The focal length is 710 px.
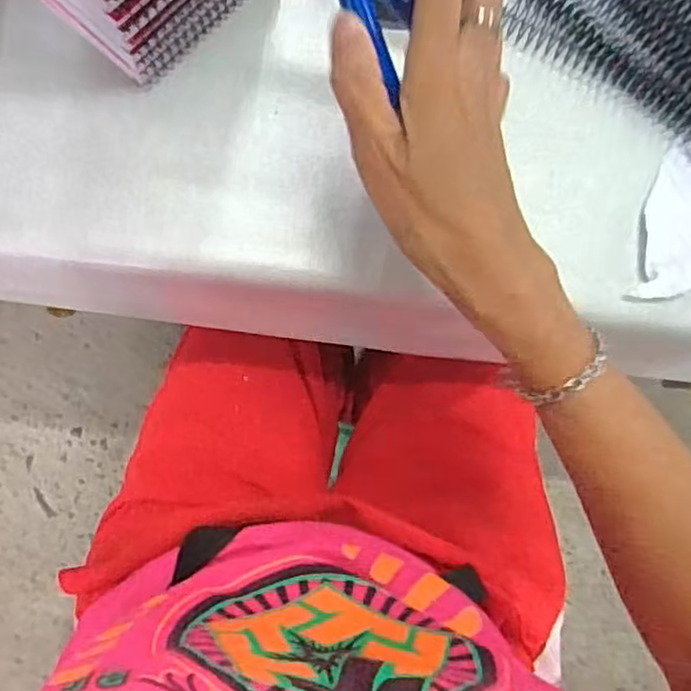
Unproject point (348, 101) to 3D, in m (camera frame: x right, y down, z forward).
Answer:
(0.001, -0.100, 0.286)

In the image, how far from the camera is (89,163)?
386mm

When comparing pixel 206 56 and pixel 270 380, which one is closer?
pixel 206 56

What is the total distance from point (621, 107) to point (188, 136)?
0.847 ft

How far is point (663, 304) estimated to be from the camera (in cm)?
40.7

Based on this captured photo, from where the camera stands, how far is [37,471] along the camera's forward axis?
3.651 feet

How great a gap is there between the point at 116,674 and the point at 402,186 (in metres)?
0.225

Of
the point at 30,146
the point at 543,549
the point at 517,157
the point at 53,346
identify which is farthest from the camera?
the point at 53,346

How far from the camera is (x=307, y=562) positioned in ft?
1.343

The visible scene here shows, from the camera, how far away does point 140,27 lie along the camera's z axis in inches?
13.67

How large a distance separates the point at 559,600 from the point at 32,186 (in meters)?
0.461

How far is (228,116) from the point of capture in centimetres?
39.8

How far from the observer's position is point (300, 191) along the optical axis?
1.306 feet

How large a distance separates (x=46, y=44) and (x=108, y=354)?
30.65 inches

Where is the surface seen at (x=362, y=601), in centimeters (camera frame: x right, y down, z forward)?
(0.8, 13.6, 39.1)

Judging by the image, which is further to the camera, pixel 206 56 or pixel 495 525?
pixel 495 525

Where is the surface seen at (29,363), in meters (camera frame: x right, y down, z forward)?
(-0.502, 0.027, 1.115)

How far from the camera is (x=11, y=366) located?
1.113m

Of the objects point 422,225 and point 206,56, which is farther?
point 206,56

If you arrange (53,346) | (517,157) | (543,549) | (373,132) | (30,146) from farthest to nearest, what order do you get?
(53,346)
(543,549)
(517,157)
(30,146)
(373,132)

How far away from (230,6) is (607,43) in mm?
224

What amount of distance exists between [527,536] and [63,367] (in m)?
0.820

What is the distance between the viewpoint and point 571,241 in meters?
0.418
